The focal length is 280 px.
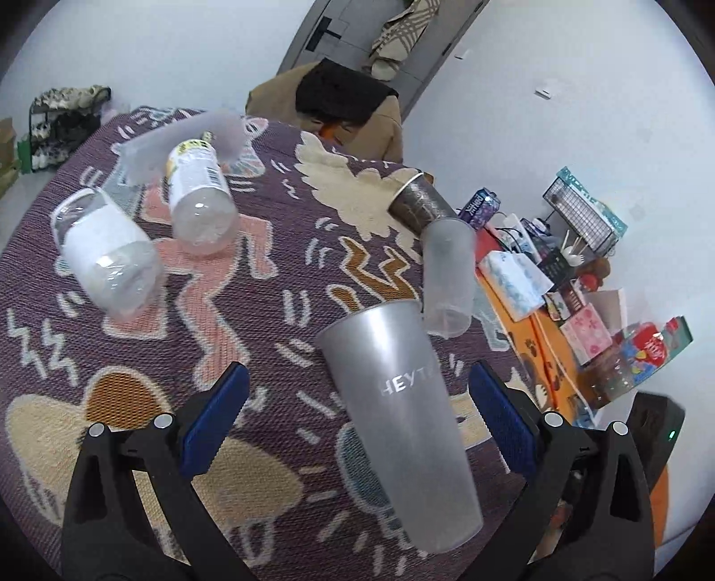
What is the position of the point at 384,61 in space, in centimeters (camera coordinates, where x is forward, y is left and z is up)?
(115.3, -15.1, 125.7)

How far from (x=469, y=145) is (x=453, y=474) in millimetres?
1412

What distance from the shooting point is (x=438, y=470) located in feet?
0.455

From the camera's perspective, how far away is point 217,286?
219 mm

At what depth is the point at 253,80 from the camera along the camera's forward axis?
3.809 ft

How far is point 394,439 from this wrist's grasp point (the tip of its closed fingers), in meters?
0.067

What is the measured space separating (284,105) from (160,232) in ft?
2.701

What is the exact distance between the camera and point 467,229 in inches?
14.40

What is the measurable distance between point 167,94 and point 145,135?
1502 millimetres

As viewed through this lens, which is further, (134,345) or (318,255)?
(318,255)

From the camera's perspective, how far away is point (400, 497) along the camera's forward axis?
141 mm

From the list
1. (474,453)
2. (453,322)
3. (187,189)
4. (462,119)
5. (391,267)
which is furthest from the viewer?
(462,119)

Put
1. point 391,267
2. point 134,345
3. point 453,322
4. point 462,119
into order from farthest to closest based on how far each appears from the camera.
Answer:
1. point 462,119
2. point 391,267
3. point 453,322
4. point 134,345

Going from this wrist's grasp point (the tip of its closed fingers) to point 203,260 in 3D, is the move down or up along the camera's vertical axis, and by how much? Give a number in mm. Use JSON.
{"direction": "up", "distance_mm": 59}

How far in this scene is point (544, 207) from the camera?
83.8 cm

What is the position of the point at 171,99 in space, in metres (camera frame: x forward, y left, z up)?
(1.045, 1.092, 1.093)

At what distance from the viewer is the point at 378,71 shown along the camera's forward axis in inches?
47.24

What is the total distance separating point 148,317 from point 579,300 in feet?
3.001

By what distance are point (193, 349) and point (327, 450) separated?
123mm

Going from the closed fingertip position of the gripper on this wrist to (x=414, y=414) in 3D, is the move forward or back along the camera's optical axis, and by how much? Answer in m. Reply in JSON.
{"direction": "forward", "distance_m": 0.022}

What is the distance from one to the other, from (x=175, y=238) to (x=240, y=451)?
19.8 cm

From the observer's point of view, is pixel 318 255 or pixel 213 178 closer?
pixel 213 178

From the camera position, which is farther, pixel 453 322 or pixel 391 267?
pixel 391 267

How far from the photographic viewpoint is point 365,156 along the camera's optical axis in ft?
2.701

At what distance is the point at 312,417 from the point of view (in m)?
0.188

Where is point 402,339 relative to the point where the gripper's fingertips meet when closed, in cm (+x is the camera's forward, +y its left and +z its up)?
(3.9, -2.8, 0.1)

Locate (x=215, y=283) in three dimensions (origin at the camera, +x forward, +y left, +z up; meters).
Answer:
(0.220, 0.125, 0.003)
